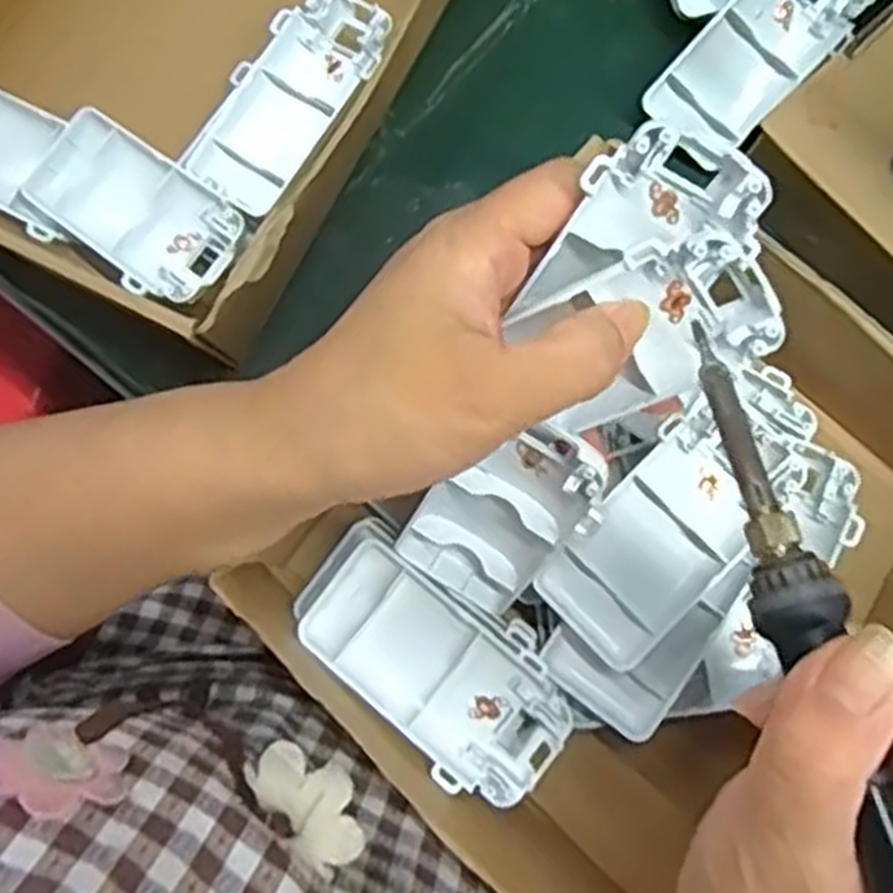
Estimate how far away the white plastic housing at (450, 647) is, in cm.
34.1
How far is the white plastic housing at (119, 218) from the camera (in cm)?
38.8
